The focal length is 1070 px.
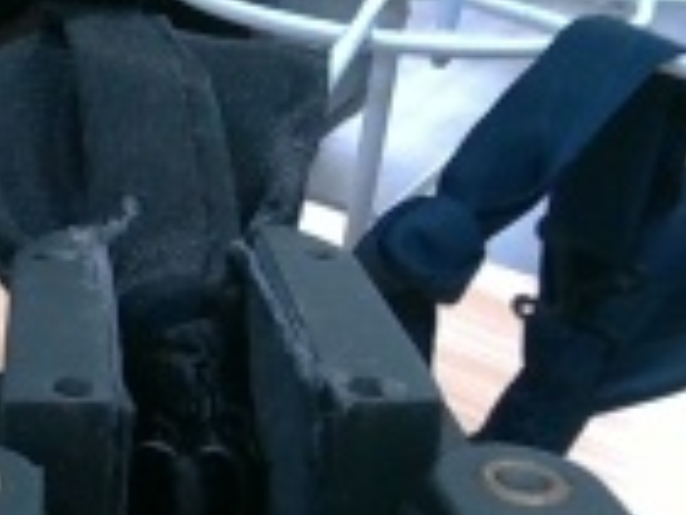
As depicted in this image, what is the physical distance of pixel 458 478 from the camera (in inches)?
2.93

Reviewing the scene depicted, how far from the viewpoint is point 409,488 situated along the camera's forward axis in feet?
0.261

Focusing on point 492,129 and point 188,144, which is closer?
point 188,144

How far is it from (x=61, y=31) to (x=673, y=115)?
0.365ft

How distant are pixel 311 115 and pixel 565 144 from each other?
0.065 metres

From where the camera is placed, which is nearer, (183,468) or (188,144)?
(183,468)

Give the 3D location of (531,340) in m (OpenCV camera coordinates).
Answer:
(0.037, 0.017, 0.235)

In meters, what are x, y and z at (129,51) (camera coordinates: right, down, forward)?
(-0.024, -0.023, 0.119)

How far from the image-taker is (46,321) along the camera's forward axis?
82 millimetres

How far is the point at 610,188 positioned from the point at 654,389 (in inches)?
1.95

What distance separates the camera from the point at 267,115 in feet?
0.405

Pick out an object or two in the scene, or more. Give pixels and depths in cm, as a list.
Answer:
- soft black fabric bow (110, 139): 11.2 cm

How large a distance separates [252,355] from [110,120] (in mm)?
33

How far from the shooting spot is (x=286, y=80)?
126 millimetres

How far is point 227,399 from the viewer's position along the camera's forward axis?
96 mm

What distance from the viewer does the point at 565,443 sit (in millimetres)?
238

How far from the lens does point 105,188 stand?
0.357 ft
